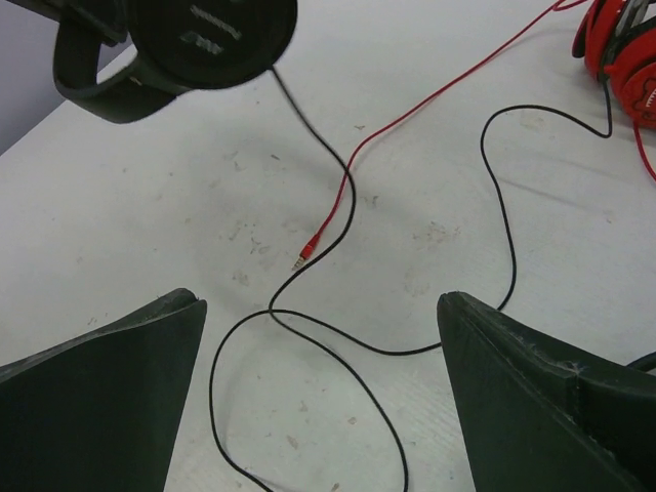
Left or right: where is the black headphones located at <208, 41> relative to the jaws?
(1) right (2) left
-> (2)
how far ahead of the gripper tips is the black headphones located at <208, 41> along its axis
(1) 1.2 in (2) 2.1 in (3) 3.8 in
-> (3)
